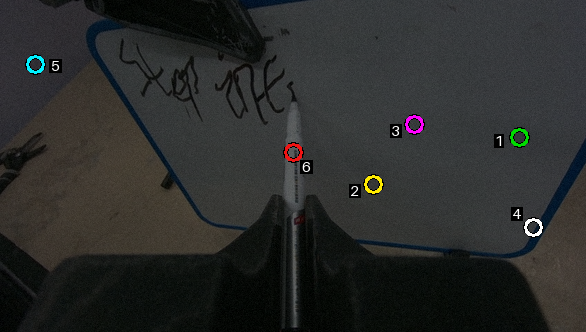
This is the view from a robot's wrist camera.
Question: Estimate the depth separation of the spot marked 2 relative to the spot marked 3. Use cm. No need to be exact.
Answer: That's about 4 centimetres.

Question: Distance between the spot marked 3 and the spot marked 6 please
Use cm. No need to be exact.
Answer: Roughly 8 centimetres in a straight line.

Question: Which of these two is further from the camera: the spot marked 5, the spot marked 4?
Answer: Farther: the spot marked 5

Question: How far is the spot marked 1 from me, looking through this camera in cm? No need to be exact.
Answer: About 17 centimetres from the camera.

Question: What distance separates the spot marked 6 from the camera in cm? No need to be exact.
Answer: It's 15 centimetres away.

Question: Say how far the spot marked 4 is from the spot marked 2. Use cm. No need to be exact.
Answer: About 12 centimetres apart.

